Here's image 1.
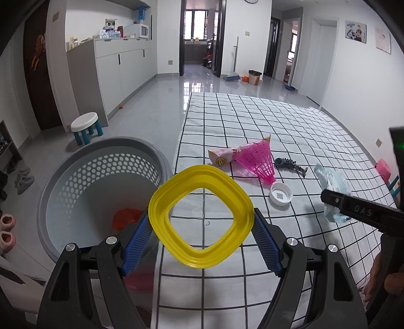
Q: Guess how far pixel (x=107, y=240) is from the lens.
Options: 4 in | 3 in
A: 3 in
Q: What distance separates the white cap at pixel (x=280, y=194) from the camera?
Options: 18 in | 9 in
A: 9 in
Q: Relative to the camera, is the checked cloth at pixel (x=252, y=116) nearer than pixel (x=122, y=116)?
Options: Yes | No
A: Yes
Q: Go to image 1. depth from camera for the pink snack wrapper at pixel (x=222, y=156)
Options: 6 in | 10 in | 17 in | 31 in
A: 10 in
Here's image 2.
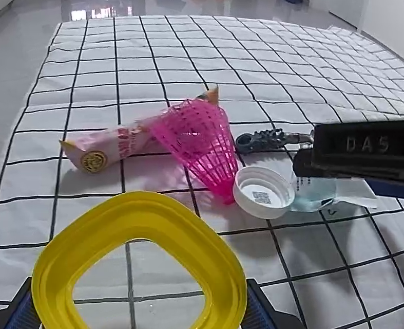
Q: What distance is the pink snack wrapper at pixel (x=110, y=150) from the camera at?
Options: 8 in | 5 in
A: 8 in
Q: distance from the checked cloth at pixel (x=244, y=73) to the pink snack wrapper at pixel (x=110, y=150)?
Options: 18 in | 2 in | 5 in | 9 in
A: 9 in
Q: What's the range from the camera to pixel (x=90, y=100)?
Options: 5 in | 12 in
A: 12 in
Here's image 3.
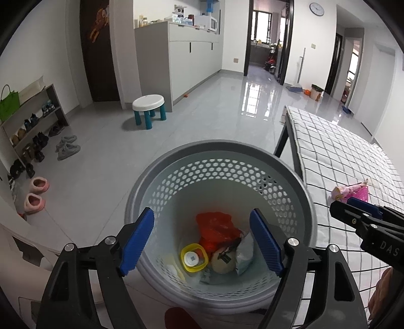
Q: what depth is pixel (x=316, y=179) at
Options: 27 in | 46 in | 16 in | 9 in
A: 9 in
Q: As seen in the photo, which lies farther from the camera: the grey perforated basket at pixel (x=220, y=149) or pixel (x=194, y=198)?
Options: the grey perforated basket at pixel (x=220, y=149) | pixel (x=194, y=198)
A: pixel (x=194, y=198)
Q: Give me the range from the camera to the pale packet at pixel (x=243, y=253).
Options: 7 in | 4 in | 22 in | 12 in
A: 12 in
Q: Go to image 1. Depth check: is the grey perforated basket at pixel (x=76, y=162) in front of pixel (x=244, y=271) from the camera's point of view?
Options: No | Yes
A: No
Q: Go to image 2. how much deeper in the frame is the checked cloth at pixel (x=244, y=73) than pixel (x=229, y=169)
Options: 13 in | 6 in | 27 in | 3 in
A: 6 in
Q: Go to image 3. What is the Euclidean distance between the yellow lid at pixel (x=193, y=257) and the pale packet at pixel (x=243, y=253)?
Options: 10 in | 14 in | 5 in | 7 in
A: 5 in
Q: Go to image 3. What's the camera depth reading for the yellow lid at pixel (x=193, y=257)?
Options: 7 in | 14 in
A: 14 in
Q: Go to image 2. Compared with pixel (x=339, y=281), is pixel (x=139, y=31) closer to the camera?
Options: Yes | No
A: No
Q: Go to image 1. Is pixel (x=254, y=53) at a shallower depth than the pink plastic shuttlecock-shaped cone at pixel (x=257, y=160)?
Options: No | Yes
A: No
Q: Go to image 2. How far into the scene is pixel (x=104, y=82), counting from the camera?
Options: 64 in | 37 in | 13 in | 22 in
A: 13 in
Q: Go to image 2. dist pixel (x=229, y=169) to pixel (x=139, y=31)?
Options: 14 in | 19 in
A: 14 in
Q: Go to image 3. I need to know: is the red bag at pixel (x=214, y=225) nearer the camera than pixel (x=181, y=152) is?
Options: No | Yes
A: No
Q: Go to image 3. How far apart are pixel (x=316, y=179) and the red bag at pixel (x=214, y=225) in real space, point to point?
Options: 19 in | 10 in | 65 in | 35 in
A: 10 in
